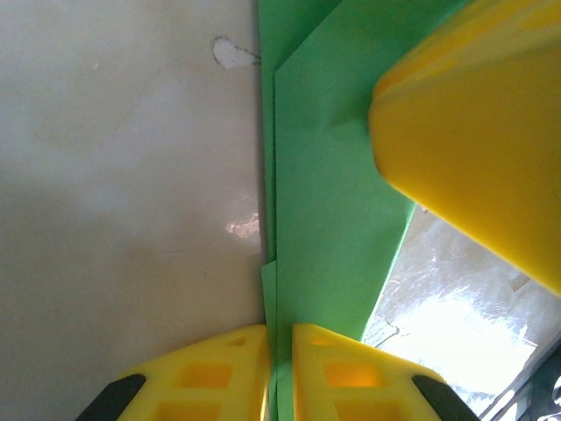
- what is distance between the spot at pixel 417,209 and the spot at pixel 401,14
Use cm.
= 5.8
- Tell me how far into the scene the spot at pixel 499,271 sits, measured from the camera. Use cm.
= 15.3
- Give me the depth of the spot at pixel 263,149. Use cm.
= 7.8
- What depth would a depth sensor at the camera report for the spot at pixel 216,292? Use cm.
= 8.1
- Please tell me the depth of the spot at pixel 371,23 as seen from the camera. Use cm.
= 7.8
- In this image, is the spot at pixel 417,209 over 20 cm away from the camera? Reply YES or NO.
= NO
